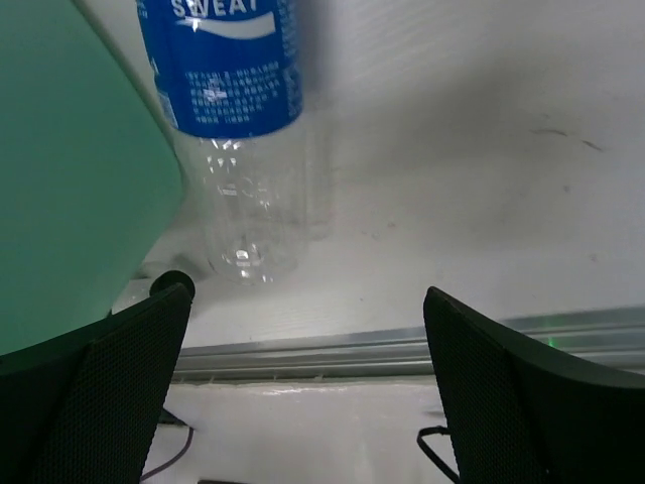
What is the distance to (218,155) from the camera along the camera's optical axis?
0.244m

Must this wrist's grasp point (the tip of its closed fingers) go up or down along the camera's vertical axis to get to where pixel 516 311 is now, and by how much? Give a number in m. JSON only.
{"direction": "down", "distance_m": 0.028}

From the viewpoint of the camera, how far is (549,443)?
0.067 metres

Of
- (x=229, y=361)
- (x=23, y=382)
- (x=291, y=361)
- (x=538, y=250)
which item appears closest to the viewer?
(x=23, y=382)

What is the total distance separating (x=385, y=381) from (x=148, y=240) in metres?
0.265

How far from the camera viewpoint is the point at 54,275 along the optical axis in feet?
0.570

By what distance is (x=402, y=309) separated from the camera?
308 millimetres

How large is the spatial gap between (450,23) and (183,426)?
0.651 metres

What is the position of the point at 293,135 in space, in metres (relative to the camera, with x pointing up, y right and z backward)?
(0.064, -0.016, -0.223)

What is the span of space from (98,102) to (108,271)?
0.087 meters

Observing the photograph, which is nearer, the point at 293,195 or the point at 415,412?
the point at 293,195

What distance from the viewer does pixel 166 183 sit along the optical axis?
0.242 metres

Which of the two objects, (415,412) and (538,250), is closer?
(538,250)

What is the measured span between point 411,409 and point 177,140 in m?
0.341

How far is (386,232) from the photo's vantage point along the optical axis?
257 mm

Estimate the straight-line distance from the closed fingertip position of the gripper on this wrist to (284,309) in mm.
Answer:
200

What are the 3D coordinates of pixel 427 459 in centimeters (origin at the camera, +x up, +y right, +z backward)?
(-26.4, 13.2, -49.0)

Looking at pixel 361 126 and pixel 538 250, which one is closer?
pixel 361 126

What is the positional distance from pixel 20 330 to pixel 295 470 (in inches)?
23.75

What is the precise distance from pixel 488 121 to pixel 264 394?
15.37 inches

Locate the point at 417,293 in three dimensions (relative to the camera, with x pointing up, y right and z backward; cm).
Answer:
(-3.4, 7.0, -29.2)

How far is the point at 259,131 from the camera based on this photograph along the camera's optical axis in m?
0.165

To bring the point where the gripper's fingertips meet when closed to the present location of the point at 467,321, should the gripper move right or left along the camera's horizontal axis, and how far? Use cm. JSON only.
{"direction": "right", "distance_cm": 4.5}

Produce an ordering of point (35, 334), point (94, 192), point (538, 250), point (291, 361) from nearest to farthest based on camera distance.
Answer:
point (35, 334) → point (94, 192) → point (538, 250) → point (291, 361)

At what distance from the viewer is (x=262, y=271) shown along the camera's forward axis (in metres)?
0.315

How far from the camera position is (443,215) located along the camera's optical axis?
0.238m

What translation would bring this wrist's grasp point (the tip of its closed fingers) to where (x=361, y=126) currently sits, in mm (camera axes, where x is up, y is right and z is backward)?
(81, 27, -61)
